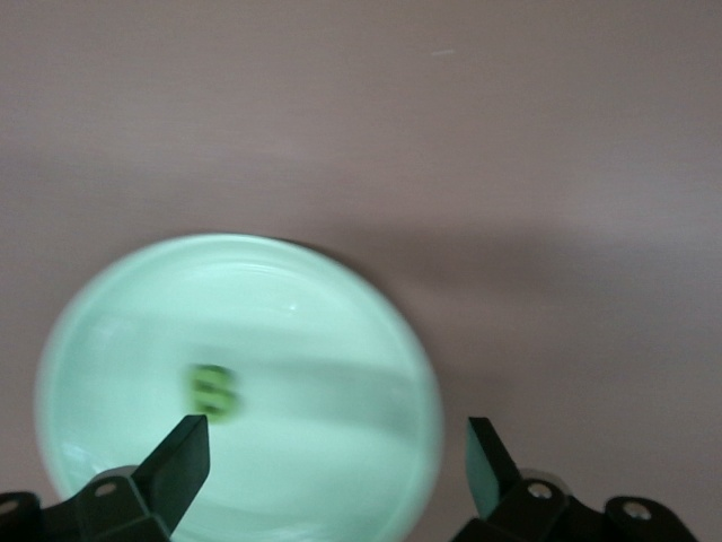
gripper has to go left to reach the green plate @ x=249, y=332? yes
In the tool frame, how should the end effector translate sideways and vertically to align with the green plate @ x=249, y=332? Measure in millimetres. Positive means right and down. (-52, -25)
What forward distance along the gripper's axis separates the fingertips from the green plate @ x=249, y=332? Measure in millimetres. 74
